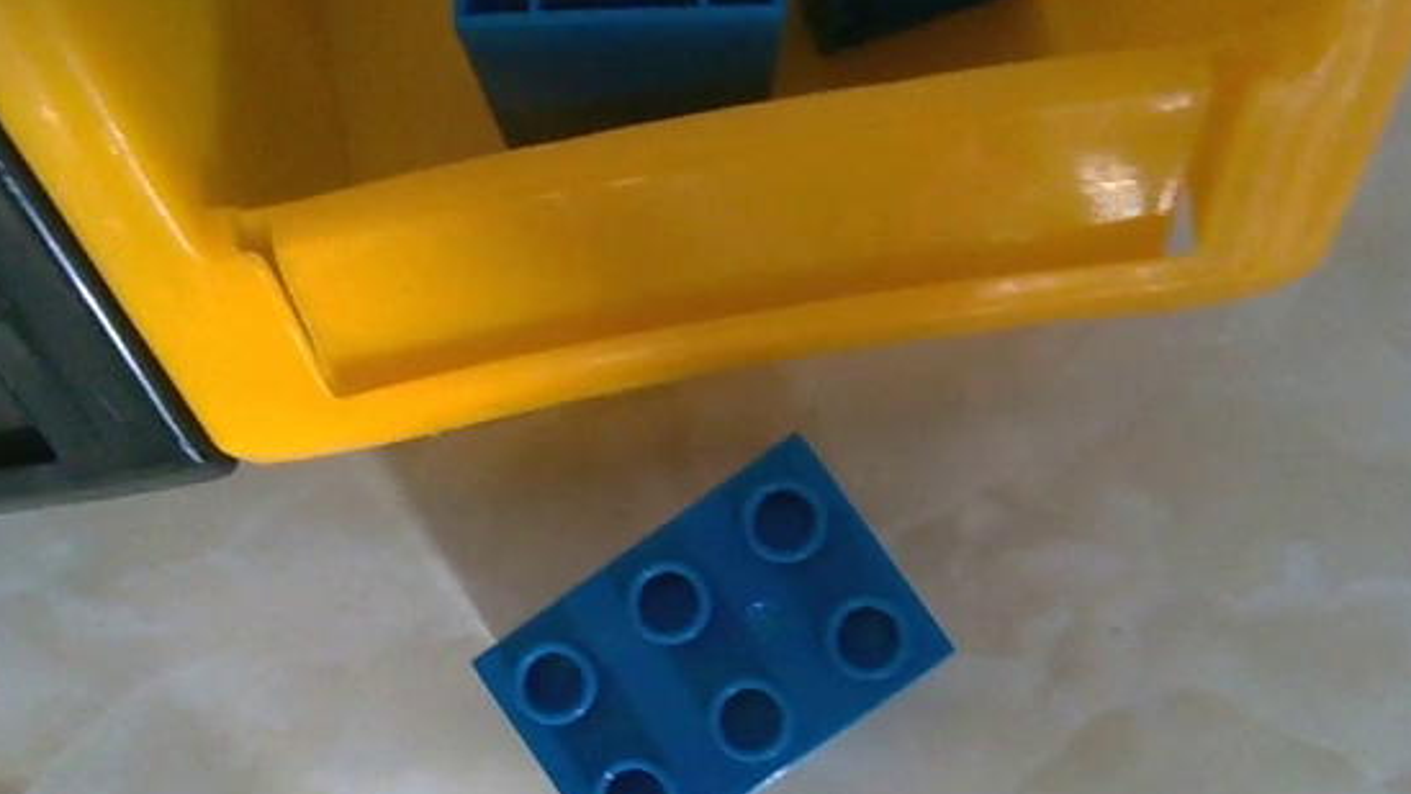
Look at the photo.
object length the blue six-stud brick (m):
0.047
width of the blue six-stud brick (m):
0.031
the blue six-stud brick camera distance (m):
0.118
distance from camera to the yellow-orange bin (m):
0.098
